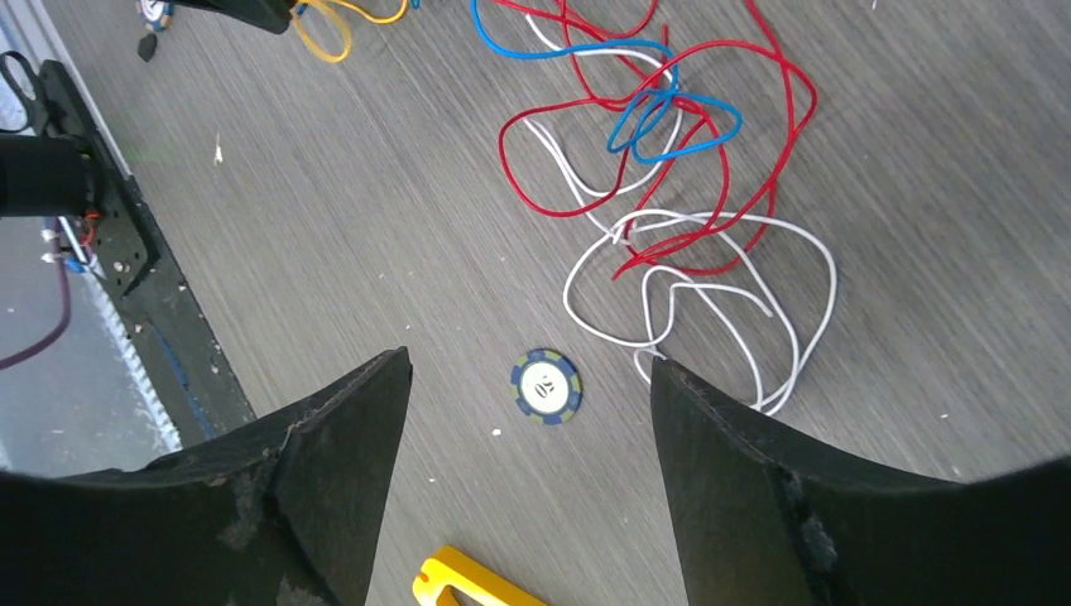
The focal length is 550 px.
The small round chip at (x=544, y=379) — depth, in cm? Approximately 28.1 centimetres.
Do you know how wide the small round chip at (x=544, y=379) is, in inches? I'd put it at 1.5 inches.
